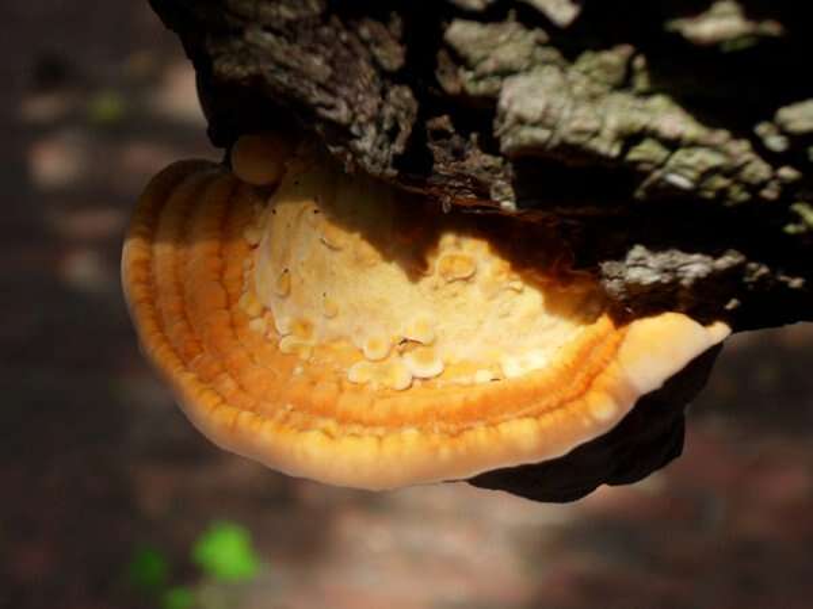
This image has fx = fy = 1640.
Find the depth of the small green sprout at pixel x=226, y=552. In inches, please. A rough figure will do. It's roughly 27 inches from the lens.
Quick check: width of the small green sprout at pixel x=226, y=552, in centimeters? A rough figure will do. Maybe 3 centimeters.
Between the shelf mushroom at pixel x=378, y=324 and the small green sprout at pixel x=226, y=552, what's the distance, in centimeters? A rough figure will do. 39 centimeters
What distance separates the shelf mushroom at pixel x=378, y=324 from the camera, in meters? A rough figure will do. Looks like 0.32 meters.
